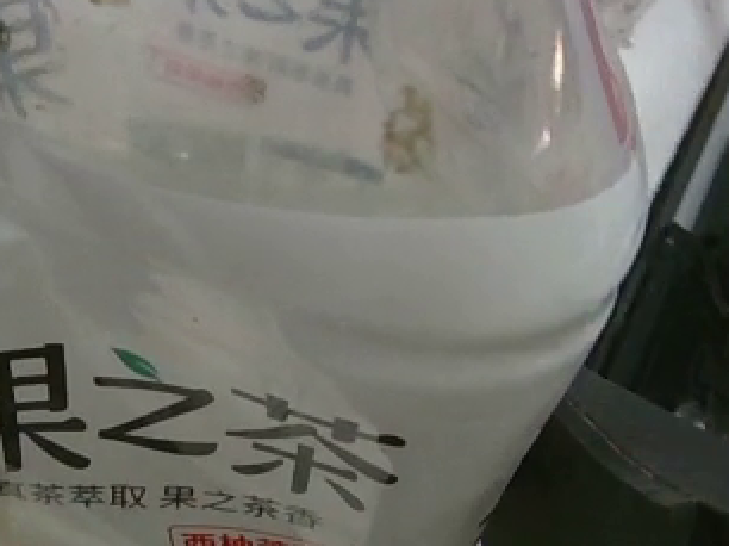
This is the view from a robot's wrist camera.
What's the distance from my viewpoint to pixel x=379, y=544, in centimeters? 10.6
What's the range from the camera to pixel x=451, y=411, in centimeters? 8.0
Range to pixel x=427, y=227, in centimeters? 6.5
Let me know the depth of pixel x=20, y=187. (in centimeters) 6.8
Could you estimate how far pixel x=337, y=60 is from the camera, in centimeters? 6.6
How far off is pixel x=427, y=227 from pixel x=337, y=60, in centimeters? 1.3
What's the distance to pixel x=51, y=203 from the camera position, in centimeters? 6.8
